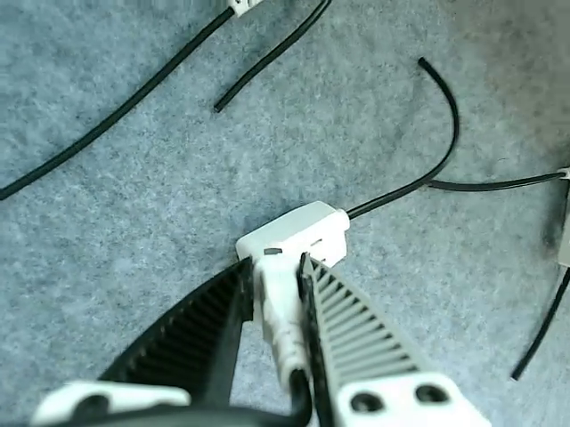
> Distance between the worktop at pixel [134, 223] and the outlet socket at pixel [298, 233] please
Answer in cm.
7.0 cm
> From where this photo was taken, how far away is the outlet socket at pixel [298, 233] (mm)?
180 mm
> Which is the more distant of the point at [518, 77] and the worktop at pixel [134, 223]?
the point at [518, 77]
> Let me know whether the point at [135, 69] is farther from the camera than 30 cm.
no
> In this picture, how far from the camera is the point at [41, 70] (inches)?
5.7 in
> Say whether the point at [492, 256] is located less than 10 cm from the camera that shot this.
no
